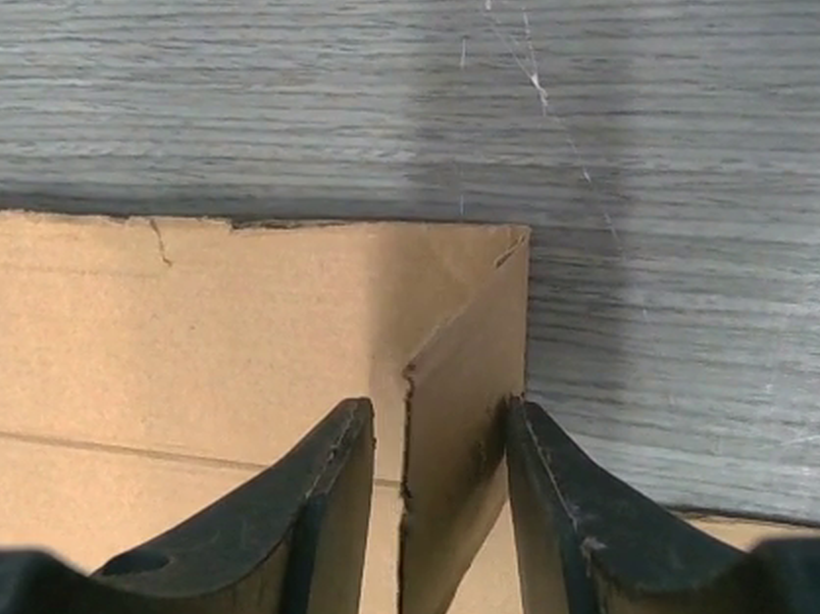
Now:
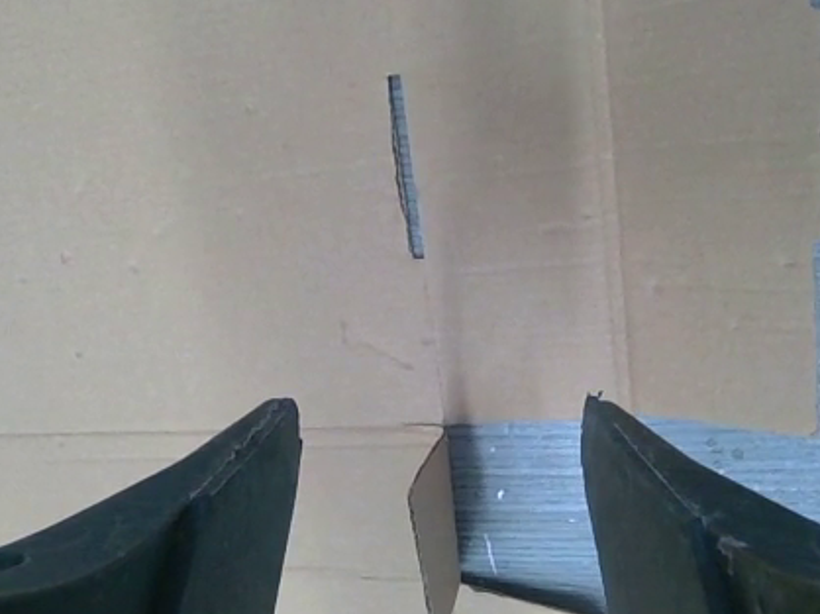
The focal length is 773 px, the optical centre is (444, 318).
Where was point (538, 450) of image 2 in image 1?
out of view
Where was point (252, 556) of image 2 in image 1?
on the gripper
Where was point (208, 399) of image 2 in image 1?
out of view
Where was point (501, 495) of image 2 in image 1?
out of view
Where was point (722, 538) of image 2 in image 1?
on the gripper
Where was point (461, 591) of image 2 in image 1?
out of view
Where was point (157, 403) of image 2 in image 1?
out of view
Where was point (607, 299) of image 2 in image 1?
out of view
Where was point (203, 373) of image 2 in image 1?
out of view
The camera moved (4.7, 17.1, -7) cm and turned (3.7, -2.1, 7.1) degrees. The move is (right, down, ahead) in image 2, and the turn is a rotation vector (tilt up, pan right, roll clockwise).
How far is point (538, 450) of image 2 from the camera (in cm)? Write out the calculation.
In image 1: out of view, so can't triangulate
Depth ≈ 26.8 cm
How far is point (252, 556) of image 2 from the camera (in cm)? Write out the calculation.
In image 1: it moves with the camera, so can't triangulate
Depth ≈ 11.5 cm
